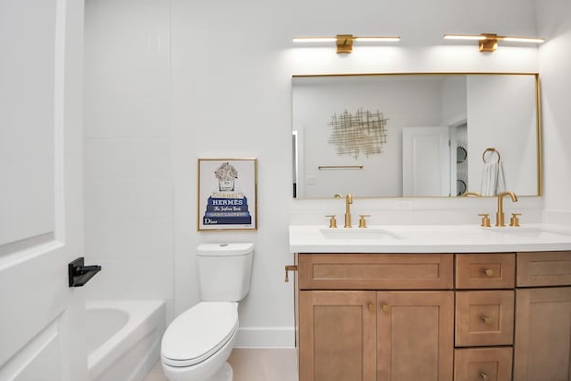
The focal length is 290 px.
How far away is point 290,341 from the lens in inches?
77.5

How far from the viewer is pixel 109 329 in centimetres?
184

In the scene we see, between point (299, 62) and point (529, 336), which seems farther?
point (299, 62)

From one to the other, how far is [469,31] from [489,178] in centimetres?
99

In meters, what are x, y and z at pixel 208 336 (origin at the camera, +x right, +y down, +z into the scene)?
(-0.36, 0.69, 1.36)

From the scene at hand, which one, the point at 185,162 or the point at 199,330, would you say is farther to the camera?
the point at 185,162

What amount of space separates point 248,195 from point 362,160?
2.62ft

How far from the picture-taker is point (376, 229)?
180 cm

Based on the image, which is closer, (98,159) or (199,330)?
(199,330)

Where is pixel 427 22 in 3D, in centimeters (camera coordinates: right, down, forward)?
(95, -112, 192)

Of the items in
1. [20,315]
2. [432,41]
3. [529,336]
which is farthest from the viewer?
[432,41]

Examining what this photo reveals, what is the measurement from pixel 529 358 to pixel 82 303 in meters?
1.80

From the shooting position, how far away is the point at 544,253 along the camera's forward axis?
1314mm

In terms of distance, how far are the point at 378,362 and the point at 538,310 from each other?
0.76 meters

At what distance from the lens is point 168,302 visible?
1.96 m

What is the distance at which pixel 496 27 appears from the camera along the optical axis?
76.0 inches

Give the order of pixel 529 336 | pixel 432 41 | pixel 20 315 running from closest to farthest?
pixel 20 315 → pixel 529 336 → pixel 432 41

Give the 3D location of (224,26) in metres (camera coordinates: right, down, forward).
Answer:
(-0.41, -1.10, 1.94)

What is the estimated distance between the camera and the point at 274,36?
1937 mm

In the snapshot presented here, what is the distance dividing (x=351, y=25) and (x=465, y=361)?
2.01 meters

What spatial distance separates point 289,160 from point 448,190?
3.56 ft

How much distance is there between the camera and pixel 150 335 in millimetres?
1803

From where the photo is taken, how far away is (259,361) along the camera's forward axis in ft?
5.99
